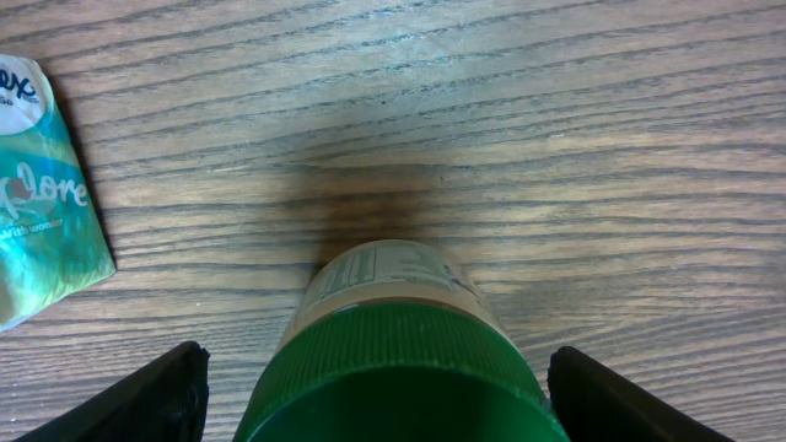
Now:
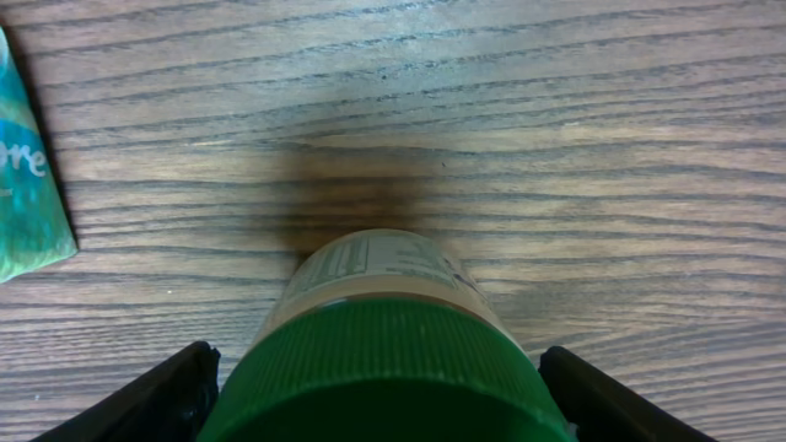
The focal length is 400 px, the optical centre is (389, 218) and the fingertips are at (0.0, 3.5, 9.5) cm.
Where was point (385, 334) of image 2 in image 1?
[391, 331]
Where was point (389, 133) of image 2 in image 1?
[391, 152]
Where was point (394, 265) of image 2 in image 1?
[399, 273]
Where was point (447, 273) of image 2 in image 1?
[446, 278]
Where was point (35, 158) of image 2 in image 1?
[78, 191]
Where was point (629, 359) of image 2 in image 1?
[624, 349]
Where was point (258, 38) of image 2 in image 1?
[269, 73]
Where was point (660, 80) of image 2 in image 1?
[636, 92]
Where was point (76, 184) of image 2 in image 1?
[113, 211]
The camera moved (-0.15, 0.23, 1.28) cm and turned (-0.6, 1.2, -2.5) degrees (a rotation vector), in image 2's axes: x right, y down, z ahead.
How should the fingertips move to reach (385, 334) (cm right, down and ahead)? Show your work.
In image 1: (391, 331)
Lens distortion: small
With the camera's turn undone = (391, 331) rotated by (0.6, -1.2, 2.5) degrees = (378, 326)
Parallax in y = 326 − 334 = -8 px, too small to triangulate
Depth ≈ 6.4 cm
Right of the camera = (x − centre x) × depth ÷ focal length = (385 − 389) × 6.4 ÷ 400 = -0.1 cm
Down from the camera = (y − centre y) × depth ÷ focal length = (334 − 218) × 6.4 ÷ 400 = 1.9 cm
Offset = (right, down, depth) − fingertips = (-0.1, 1.9, 6.4) − (0.0, 3.5, 9.5) = (-0.1, -1.6, -3.1) cm
Would the fingertips close on that exact spot? no
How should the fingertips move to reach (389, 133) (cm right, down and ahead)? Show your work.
In image 1: (391, 152)
Lens distortion: small
With the camera's turn undone = (391, 152) rotated by (0.6, -1.2, 2.5) degrees = (386, 148)
Parallax in y = 148 − 133 = 15 px
Pixels from centre = 148 − 218 = -70 px
Depth = (focal length × move down − pixels from centre × move ahead) ÷ parallax = (400 × 0.23 − (-70) × 1.28) ÷ 15 = (92 − (-89.6)) ÷ 15 = 181.6 ÷ 15 = 12.1 cm
Right of the camera = (x − centre x) × depth ÷ focal length = (389 − 389) × 12.1 ÷ 400 = 0.0 cm
Down from the camera = (y − centre y) × depth ÷ focal length = (133 − 218) × 12.1 ÷ 400 = -2.6 cm
Offset = (right, down, depth) − fingertips = (0.0, -2.6, 12.1) − (0.0, 3.5, 9.5) = (0.0, -6.1, 2.6) cm
Would the fingertips close on that exact spot? no
